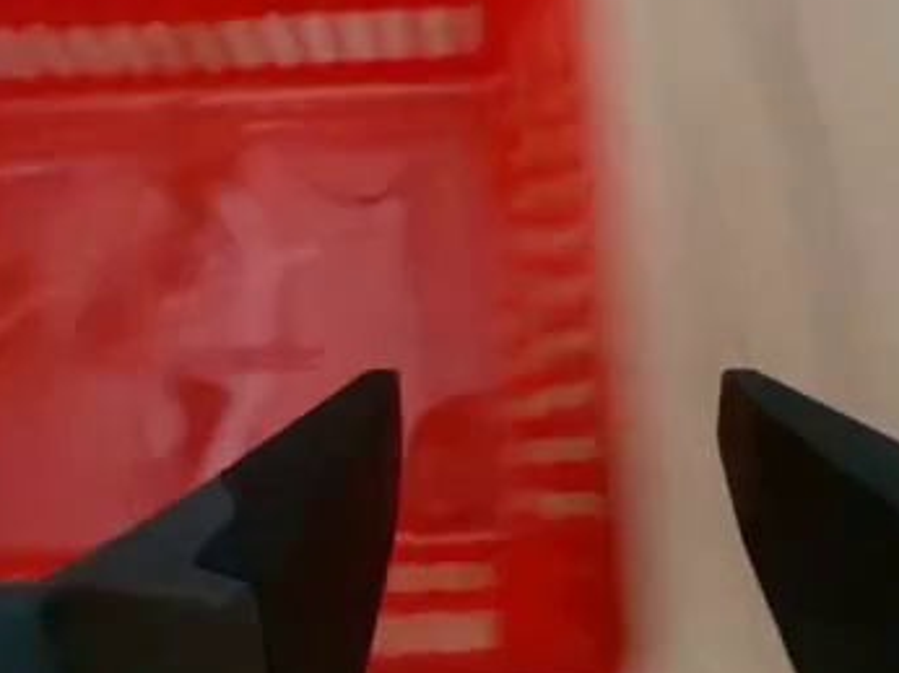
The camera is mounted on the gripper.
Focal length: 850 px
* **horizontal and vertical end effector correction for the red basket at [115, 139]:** 3.1 inches to the left, 0.9 inches up
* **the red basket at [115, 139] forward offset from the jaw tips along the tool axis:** 2.4 inches
